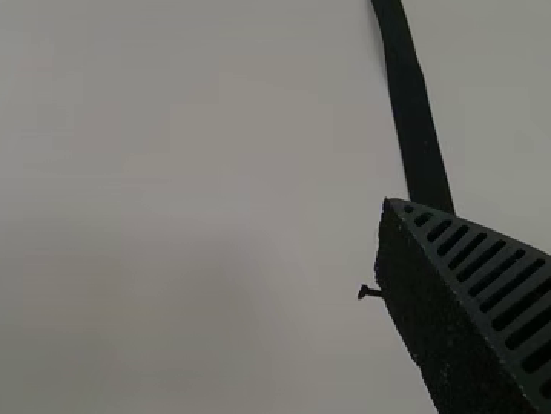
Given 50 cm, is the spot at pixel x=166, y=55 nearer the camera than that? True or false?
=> true
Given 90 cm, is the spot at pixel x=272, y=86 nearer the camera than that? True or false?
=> true
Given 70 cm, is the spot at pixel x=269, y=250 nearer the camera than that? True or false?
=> true
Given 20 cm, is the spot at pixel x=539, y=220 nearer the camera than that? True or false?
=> false
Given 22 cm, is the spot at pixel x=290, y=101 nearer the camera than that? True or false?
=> false
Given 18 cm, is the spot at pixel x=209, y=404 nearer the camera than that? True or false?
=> false
